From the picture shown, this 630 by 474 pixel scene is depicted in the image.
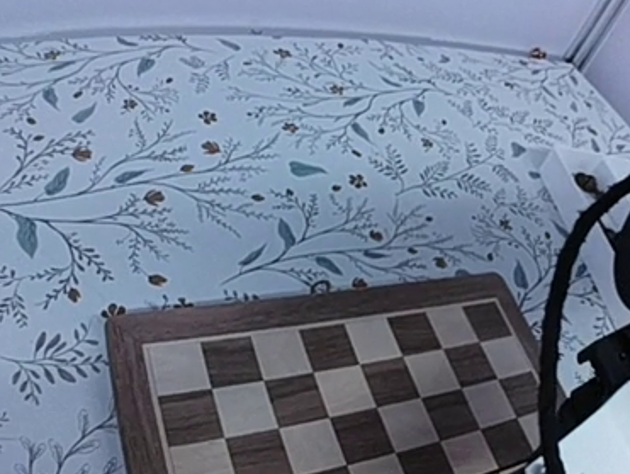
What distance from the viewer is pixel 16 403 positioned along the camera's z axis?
29.6cm

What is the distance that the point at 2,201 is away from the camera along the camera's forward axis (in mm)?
381

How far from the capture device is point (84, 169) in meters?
0.421

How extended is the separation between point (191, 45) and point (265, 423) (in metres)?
0.406

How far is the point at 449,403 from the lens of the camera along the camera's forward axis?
340mm

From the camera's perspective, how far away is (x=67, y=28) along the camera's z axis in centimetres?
54.5

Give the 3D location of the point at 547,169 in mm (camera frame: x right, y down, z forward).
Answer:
(250, -76, 589)

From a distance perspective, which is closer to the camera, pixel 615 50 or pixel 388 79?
pixel 388 79

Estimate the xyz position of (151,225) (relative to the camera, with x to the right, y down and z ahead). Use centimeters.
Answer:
(-11.7, -0.9, 40.5)

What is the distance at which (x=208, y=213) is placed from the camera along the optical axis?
425 mm

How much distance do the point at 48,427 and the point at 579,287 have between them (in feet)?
1.436

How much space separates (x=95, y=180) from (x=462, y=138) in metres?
0.362

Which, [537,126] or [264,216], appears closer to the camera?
[264,216]

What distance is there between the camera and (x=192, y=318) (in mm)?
336

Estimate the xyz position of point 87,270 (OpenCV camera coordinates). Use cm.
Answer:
(-15.2, 2.1, 36.6)

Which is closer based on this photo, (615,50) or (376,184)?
(376,184)

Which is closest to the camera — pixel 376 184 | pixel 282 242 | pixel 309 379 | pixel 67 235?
pixel 309 379

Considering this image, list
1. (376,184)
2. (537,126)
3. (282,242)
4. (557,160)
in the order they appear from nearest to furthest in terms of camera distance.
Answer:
(282,242) → (376,184) → (557,160) → (537,126)

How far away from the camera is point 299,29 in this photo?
655 mm

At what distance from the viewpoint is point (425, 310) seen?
0.385m

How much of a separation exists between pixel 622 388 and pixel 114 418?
0.265 metres

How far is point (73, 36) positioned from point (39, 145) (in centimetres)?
17.8

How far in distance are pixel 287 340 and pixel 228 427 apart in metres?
0.068
